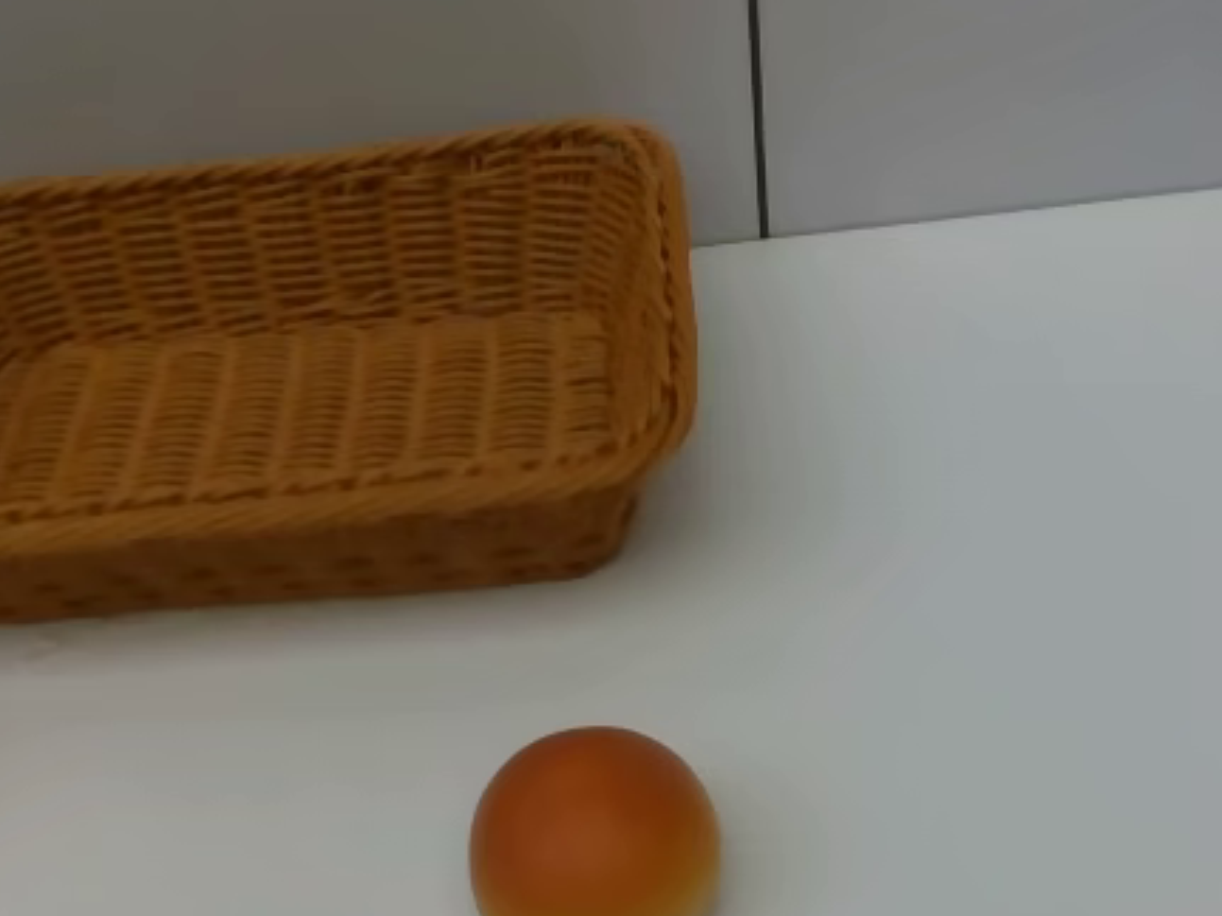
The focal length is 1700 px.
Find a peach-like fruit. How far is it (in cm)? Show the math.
Location: (593, 855)
Edges: (469, 856), (718, 856)
Apparent size = 718 - 469 = 249 px
Actual size ~ 6.4 cm
Depth = focal length * actual size / apparent size = 1700 * 6.4 / 249 = 43.7 cm
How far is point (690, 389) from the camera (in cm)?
49.6
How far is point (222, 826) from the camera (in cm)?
49.1
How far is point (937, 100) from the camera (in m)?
0.61
